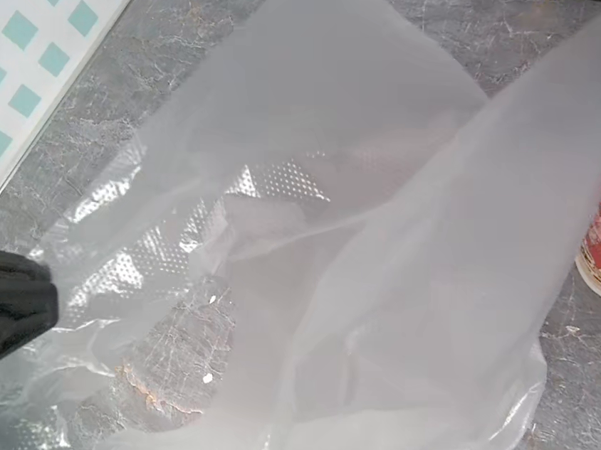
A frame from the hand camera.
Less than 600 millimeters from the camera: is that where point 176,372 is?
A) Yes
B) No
A
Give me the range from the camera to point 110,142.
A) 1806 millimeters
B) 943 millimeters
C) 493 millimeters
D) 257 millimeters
C
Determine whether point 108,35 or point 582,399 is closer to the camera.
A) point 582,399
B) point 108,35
A
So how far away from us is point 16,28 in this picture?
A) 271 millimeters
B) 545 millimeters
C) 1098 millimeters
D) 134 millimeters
B
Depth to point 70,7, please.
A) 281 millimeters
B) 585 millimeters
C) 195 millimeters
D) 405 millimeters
B
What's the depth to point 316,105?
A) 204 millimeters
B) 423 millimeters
B
